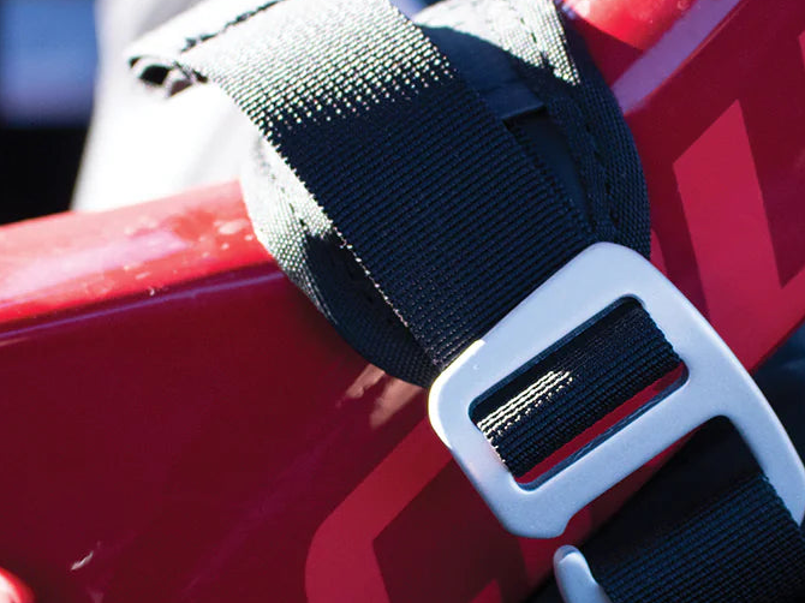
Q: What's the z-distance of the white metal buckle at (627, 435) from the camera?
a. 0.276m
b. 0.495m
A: a. 0.276m
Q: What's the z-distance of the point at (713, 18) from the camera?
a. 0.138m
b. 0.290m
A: b. 0.290m
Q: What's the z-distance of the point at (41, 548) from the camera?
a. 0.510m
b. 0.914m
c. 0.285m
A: c. 0.285m
